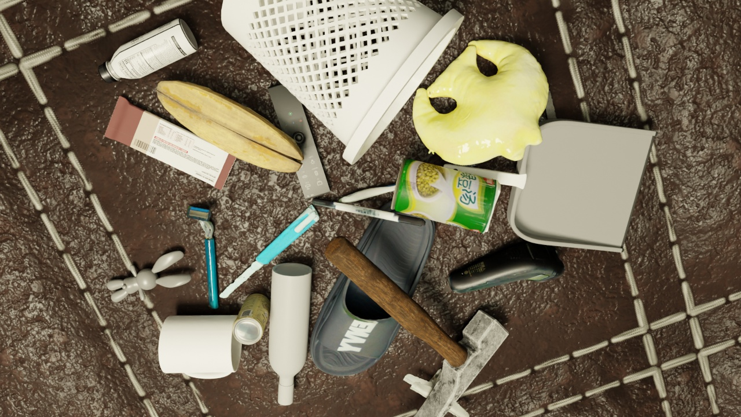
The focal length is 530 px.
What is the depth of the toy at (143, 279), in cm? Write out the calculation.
Opposite edges: (111, 300), (189, 274)
Physical span parallel to the image plane ≈ 10.9 cm
Apparent span = √((189 − 111)² + (300 − 274)²) = 82 px
Depth = focal length × physical span ÷ apparent span = 530 × 10.9 ÷ 82 = 70.5 cm
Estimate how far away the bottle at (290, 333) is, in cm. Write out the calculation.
Opposite edges: (292, 263), (284, 405)
Physical span parallel to the image plane ≈ 19.3 cm
Apparent span = √((292 − 284)² + (405 − 263)²) = 142 px
Depth = focal length × physical span ÷ apparent span = 530 × 19.3 ÷ 142 = 72.0 cm
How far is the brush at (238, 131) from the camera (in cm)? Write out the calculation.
Opposite edges: (156, 87), (300, 165)
Physical span parallel to the image plane ≈ 20.1 cm
Apparent span = √((300 − 156)² + (165 − 87)²) = 164 px
Depth = focal length × physical span ÷ apparent span = 530 × 20.1 ÷ 164 = 65.0 cm
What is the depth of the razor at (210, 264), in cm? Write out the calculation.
Opposite edges: (192, 206), (218, 307)
Physical span parallel to the image plane ≈ 14.0 cm
Apparent span = √((218 − 192)² + (307 − 206)²) = 104 px
Depth = focal length × physical span ÷ apparent span = 530 × 14.0 ÷ 104 = 71.3 cm
